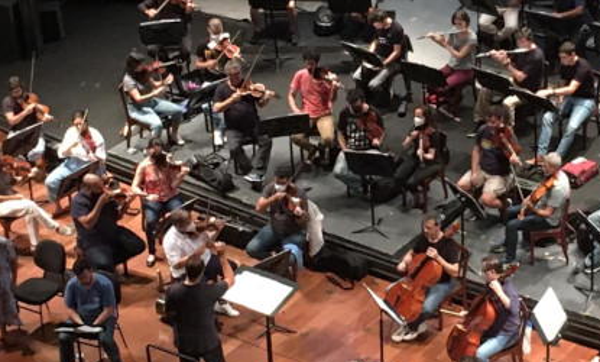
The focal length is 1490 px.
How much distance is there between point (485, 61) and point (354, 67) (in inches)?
51.0

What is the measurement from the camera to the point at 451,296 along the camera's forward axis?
11757 mm

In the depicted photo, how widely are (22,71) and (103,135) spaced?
183 cm

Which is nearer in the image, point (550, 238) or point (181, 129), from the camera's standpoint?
point (550, 238)

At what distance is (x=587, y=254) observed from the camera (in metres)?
11.9

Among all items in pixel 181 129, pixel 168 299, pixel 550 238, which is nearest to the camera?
pixel 168 299

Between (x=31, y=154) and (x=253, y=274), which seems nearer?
(x=253, y=274)

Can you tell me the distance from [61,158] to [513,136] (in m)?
4.12

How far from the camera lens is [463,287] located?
11560 millimetres

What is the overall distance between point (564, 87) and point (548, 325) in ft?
12.6

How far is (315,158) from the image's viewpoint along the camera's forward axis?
537 inches

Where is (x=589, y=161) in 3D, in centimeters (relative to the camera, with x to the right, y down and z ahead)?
(253, -17, 1290)

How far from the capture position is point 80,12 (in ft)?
56.8

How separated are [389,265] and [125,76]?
144 inches

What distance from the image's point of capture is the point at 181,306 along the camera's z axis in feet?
33.8

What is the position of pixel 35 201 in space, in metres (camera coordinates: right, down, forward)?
(-2.42, 0.19, 13.90)

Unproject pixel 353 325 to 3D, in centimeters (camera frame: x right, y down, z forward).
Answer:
(43, 114, 1190)

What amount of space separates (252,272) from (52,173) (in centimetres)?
358

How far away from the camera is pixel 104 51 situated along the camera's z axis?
16314 millimetres

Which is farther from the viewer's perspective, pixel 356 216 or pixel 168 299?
pixel 356 216

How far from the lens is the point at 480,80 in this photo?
517 inches

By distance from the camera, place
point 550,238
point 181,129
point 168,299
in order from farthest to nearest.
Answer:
point 181,129 > point 550,238 > point 168,299

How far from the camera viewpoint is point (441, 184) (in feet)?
43.7
